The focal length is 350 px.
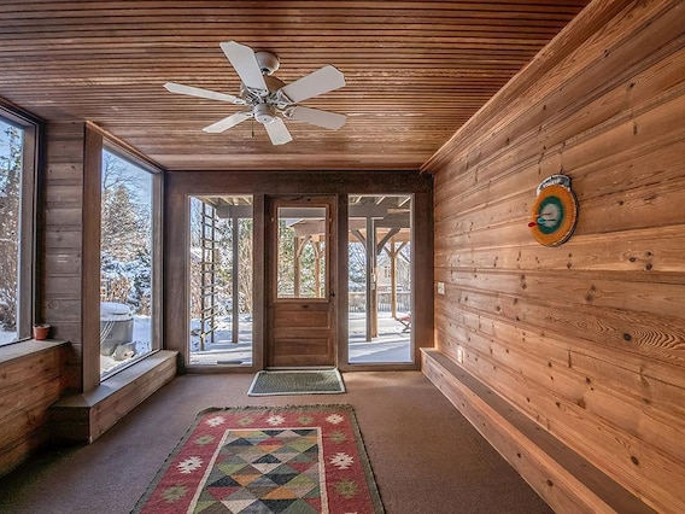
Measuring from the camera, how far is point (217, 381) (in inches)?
156

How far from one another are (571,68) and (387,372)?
349 centimetres

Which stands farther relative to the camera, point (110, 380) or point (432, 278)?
point (432, 278)

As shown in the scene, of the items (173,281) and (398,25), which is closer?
(398,25)

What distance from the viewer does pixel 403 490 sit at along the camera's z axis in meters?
2.16

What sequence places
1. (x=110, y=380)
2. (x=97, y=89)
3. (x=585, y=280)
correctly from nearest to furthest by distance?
(x=585, y=280), (x=97, y=89), (x=110, y=380)

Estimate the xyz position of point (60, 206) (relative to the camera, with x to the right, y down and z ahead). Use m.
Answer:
(-2.32, -0.41, 2.78)

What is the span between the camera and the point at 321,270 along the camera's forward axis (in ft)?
15.0

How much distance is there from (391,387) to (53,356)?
10.2 ft

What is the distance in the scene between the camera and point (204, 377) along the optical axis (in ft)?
13.5

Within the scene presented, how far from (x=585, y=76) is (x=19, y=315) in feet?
13.7

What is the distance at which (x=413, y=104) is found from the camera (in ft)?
8.85

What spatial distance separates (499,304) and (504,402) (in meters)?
0.73

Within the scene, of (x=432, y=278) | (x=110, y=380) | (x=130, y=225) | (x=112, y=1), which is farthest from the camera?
(x=432, y=278)

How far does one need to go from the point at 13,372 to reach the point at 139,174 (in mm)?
2331

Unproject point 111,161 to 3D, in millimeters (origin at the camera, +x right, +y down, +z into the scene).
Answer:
(-2272, -939, 3345)

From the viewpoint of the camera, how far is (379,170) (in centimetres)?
448

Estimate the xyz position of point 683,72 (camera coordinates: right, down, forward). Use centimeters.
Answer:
(133, -72, 145)

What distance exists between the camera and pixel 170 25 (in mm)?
1741

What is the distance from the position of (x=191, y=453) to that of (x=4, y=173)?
251 centimetres

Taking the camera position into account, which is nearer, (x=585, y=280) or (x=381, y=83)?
(x=585, y=280)

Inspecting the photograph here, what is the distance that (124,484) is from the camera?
213 centimetres

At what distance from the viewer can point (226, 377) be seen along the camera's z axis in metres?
4.13
